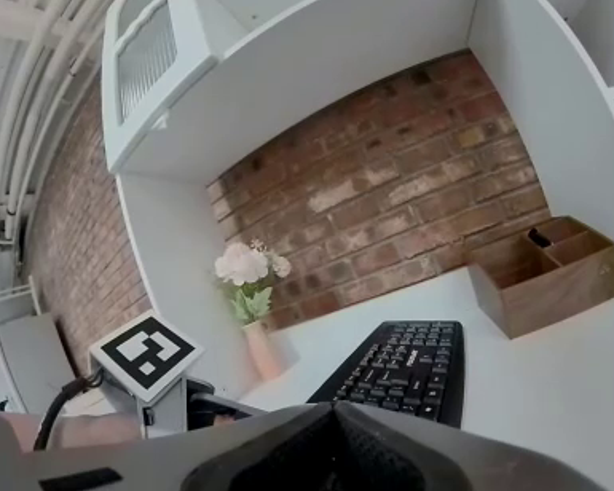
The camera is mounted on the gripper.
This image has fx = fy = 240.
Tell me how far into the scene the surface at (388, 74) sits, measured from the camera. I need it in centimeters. 45.3
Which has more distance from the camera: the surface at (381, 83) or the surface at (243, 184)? surface at (243, 184)
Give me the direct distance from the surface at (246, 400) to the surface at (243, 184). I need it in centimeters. 55.2
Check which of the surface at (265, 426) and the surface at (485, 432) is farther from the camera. surface at (485, 432)
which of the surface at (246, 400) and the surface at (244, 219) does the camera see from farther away surface at (244, 219)
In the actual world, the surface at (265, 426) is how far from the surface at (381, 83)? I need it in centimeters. 67.6
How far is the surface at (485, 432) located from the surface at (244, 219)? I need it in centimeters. 68.5
